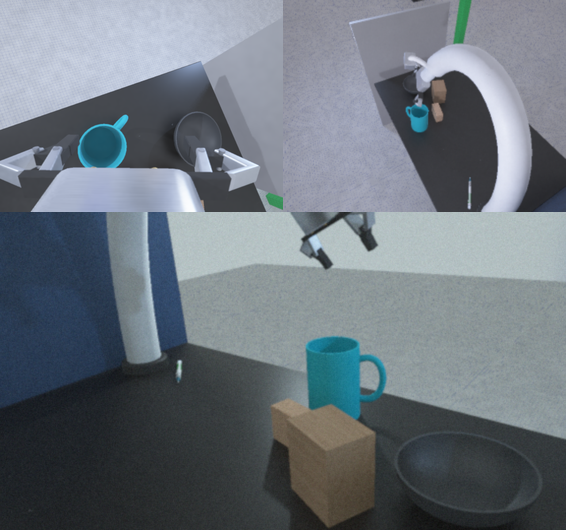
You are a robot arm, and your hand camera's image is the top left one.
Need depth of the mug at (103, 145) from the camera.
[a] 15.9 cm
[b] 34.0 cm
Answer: b
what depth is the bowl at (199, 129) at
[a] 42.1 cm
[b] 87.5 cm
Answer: a
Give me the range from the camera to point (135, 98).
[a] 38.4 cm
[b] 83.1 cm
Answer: a
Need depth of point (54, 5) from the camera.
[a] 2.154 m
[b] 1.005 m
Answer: b
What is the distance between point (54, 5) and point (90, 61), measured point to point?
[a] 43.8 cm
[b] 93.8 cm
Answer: a
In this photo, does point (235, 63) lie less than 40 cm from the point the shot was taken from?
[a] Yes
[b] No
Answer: b
